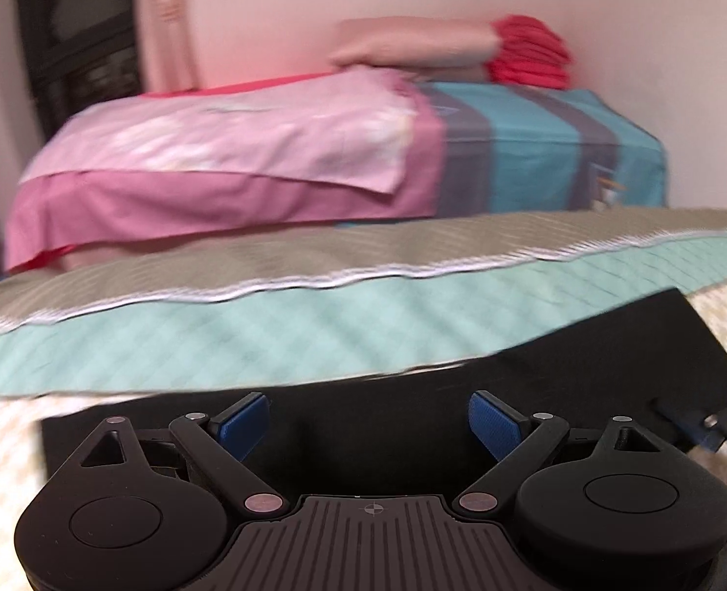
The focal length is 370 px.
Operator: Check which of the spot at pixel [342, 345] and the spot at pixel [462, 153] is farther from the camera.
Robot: spot at pixel [462, 153]
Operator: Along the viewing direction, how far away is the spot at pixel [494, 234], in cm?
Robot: 34.3
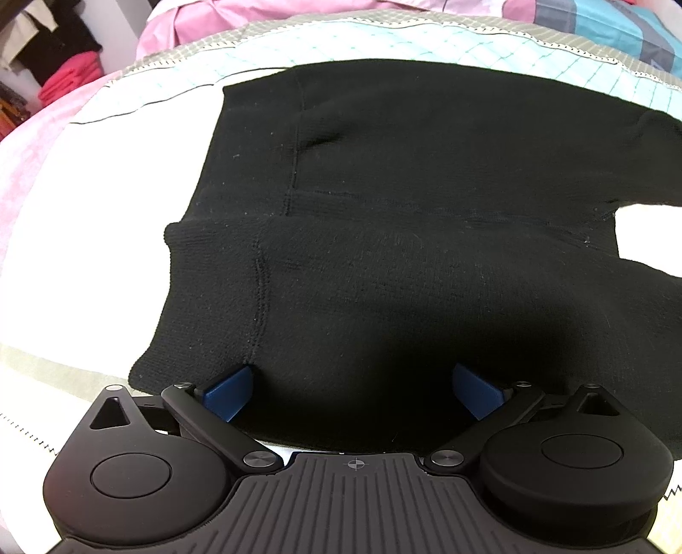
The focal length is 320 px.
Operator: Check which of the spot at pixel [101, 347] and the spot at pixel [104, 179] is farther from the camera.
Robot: spot at pixel [104, 179]
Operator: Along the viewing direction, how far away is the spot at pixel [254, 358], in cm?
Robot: 13.9
